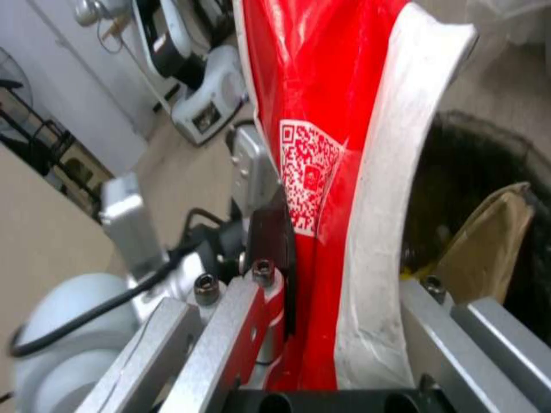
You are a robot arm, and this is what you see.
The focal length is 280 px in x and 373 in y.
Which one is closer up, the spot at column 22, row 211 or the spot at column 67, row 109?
the spot at column 22, row 211
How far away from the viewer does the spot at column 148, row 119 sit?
9.9 feet
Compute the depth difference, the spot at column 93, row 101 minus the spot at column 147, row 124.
-1.7 feet
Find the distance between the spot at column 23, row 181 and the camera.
5.2 feet
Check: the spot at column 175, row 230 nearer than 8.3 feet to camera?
yes
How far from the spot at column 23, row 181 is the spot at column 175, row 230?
3.0 feet
